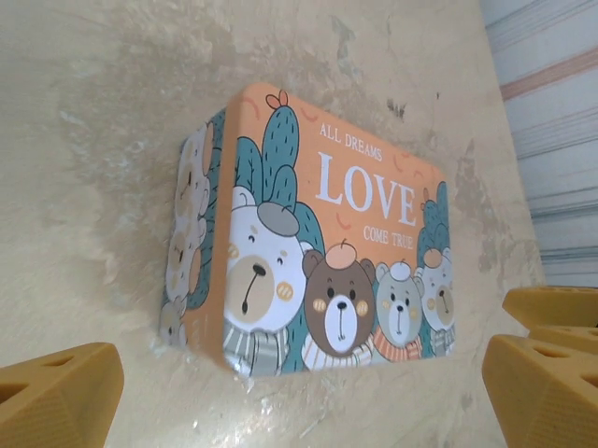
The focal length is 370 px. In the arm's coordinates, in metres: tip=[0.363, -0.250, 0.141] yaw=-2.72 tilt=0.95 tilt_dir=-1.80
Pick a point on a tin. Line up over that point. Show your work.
Tin: pixel (318, 252)
Going straight down, the gripper lands at: (141, 333)
Gap right in the image ≈ 0.055 m
Gap up in the image ≈ 0.039 m
Image right, in the arm's axes = (cos(yaw), sin(yaw)) = (cos(-2.72), sin(-2.72)) = (-0.912, -0.409)
Image up, in the arm's axes = (-sin(yaw), cos(yaw)) = (0.409, -0.912)
Move = gap right * image right + gap up * image up = 0.055 * (-0.912, -0.409) + 0.039 * (0.409, -0.912) = (-0.034, -0.058) m
Target = tip + move = (0.363, -0.250) + (-0.034, -0.058) = (0.329, -0.308) m
Length of the move = sqrt((-0.034)^2 + (-0.058)^2) = 0.067 m
Lined up already (within 0.02 m)? 0.067 >= 0.02, so no
